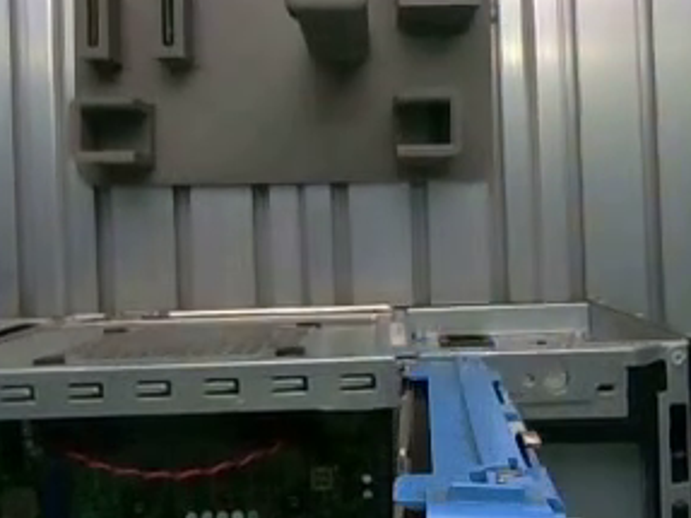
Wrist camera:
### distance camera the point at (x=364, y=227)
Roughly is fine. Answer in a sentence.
Its depth is about 48 cm.

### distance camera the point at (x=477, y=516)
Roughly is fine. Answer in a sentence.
Its depth is about 13 cm.

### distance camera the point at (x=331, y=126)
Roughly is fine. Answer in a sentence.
Its depth is about 48 cm.

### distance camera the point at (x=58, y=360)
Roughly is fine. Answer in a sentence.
Its depth is about 34 cm.

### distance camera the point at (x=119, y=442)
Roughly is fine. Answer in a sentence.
Its depth is about 33 cm.

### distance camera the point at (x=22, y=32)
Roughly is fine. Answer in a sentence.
Its depth is about 49 cm.

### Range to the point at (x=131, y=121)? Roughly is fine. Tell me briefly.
Close to 46 cm.

